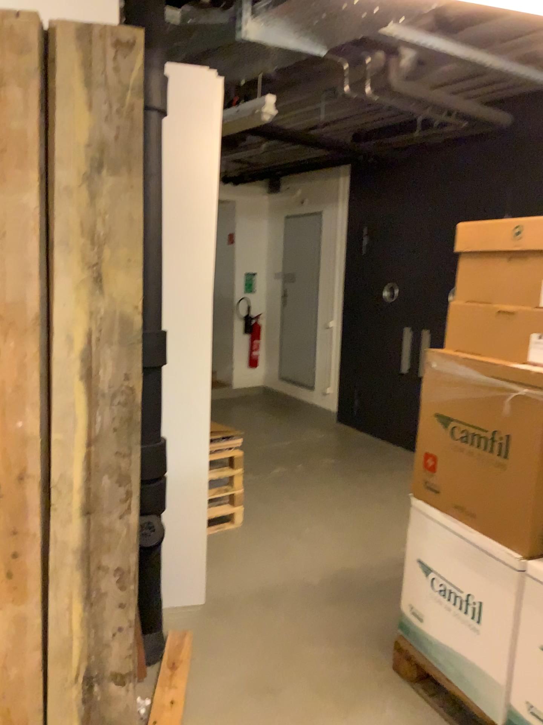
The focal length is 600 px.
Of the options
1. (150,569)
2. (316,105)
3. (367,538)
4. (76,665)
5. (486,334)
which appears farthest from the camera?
(316,105)

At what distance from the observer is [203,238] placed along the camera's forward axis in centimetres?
269

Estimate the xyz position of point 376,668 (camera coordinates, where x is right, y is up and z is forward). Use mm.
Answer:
(452, -1338, 2568)

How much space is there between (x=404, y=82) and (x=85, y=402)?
11.5 feet

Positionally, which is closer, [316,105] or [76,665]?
[76,665]

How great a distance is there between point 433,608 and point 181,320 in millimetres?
1569

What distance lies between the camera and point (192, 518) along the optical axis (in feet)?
9.45

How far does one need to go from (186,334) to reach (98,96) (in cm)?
103

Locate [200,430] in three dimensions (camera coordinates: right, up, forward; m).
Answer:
(-0.33, -0.36, 2.82)

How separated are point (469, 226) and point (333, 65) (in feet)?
7.72

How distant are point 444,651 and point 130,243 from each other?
1921mm

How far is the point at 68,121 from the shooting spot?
193 centimetres

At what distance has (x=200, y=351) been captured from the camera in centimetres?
273

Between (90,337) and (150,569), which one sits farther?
(150,569)

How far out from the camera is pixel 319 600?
3.12 meters

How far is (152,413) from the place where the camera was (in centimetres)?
257

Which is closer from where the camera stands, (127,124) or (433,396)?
(127,124)

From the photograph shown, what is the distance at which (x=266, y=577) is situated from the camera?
10.9 feet

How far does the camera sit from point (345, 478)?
4.83 m

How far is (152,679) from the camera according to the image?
217 cm

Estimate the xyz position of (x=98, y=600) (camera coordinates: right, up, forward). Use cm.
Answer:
(-56, -80, 195)

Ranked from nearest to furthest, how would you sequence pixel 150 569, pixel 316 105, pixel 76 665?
pixel 76 665
pixel 150 569
pixel 316 105

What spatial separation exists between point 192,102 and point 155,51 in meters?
0.29
